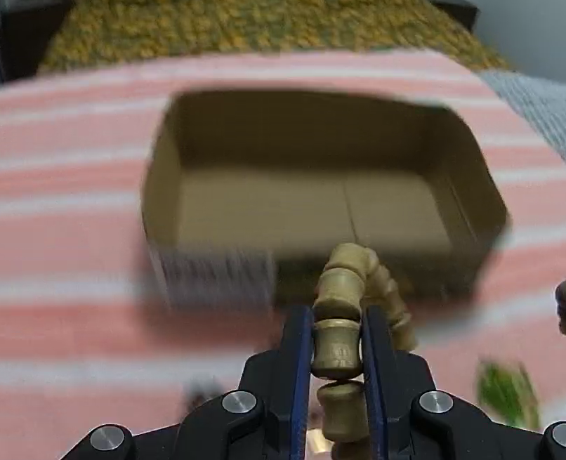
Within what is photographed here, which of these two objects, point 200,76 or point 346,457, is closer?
point 346,457

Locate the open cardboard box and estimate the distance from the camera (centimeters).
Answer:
(322,178), 47.3 centimeters

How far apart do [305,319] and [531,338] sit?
32.8 cm

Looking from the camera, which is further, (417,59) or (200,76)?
(417,59)

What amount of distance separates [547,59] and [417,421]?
257.0cm

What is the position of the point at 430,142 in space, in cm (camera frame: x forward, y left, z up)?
(47.0, -16.9, 10.0)

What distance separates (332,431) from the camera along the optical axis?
11.0cm

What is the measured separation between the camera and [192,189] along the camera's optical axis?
44.5 centimetres

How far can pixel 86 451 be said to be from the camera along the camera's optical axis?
0.226ft

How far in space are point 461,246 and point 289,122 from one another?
0.743 ft

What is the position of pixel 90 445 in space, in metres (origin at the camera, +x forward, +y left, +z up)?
(0.070, 0.038, -0.041)

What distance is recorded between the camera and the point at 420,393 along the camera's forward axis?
3.25 inches

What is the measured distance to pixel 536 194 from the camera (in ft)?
1.612

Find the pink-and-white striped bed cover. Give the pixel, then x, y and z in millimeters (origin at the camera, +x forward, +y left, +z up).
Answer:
(27, 220), at (397, 269, 6)

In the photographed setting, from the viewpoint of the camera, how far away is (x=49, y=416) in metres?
0.270

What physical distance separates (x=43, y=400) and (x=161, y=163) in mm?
226

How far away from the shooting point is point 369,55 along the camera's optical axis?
72.9 centimetres

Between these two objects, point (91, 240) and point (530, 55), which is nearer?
point (91, 240)

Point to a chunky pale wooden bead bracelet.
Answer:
[340,346]

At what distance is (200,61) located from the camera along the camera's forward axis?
66.0cm
